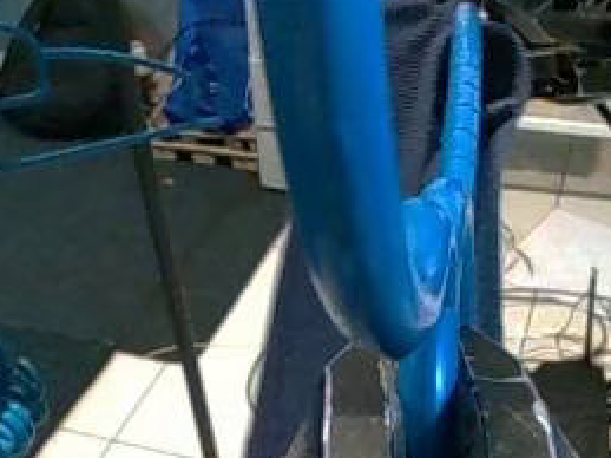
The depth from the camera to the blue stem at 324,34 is 59mm.
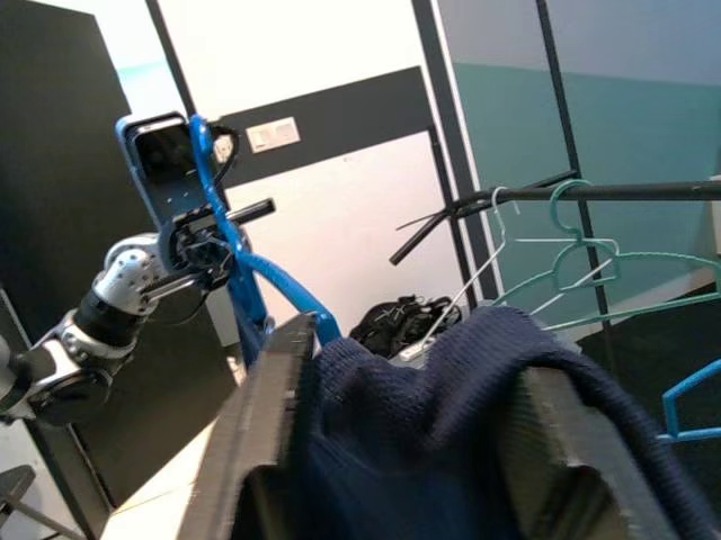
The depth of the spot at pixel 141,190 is 309mm.
